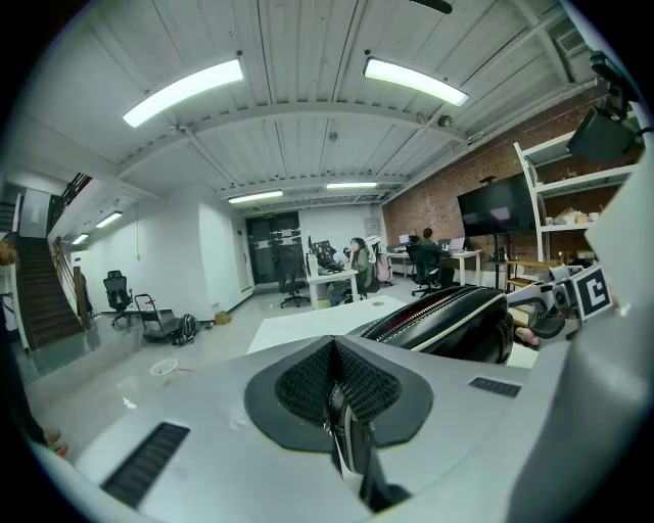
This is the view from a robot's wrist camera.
Operator: Okay, how far behind point [390, 151] does point [241, 264] sit?
Robot: approximately 1.34 metres
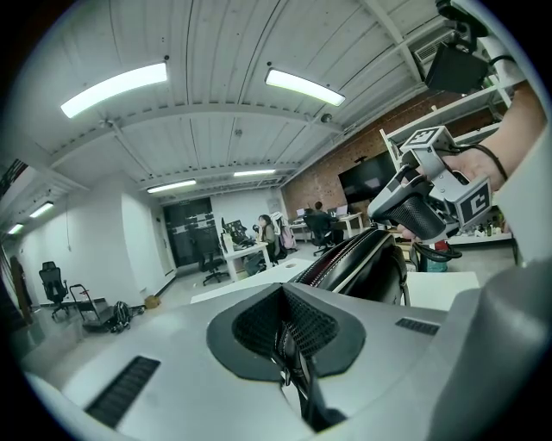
Operator: Okay, how far behind point [185, 301] does point [297, 210] sit?
Robot: approximately 2.46 metres
